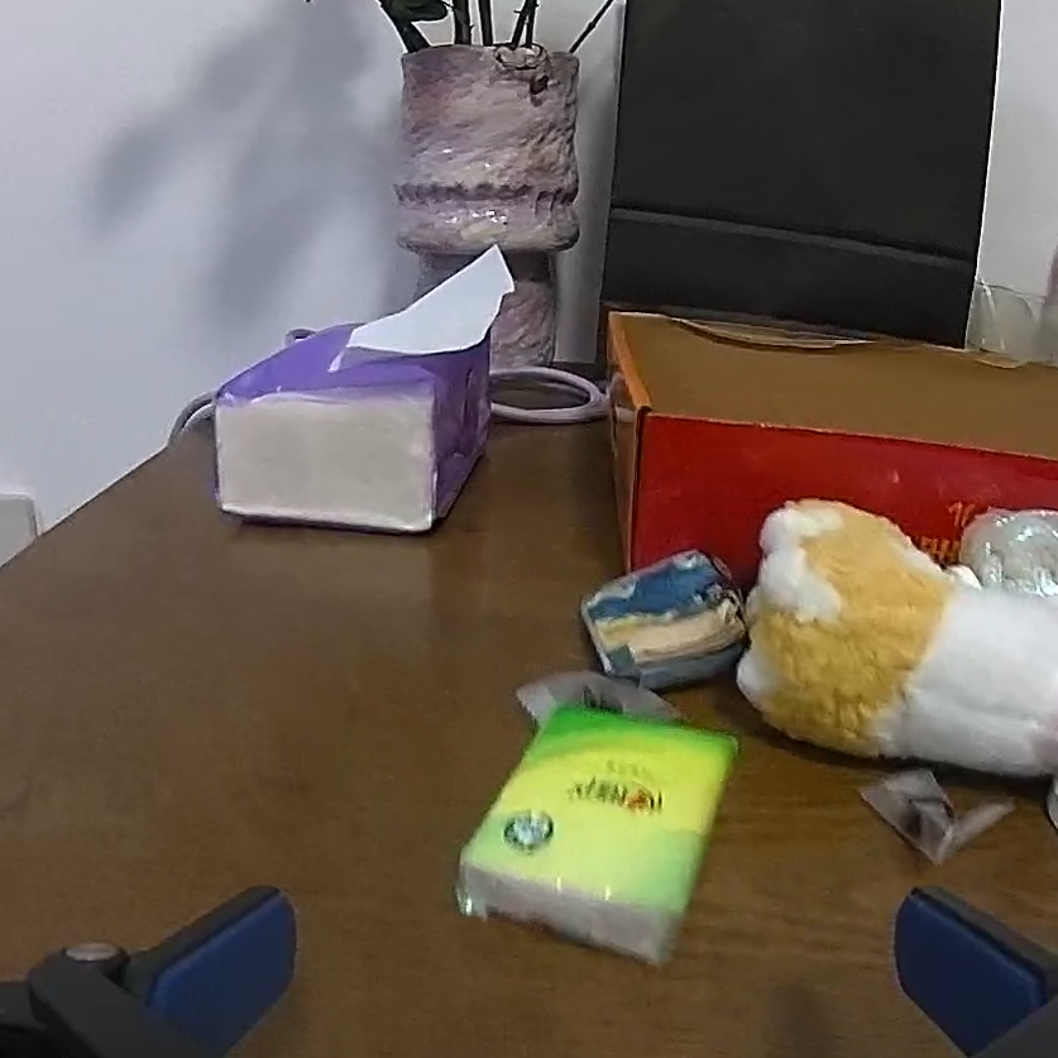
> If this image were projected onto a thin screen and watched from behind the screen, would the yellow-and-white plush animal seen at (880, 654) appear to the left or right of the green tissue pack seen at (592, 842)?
Left.
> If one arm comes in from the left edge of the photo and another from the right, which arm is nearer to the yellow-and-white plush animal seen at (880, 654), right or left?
Right.
